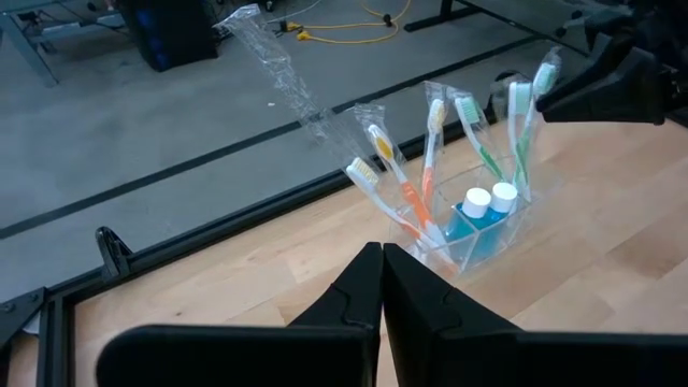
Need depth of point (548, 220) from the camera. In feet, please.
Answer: 1.4 ft.
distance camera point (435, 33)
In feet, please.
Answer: 9.0 ft.
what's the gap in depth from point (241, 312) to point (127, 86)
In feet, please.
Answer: 6.6 ft.
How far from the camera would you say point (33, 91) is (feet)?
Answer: 7.8 ft.
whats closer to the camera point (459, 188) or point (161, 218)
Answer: Point (459, 188).
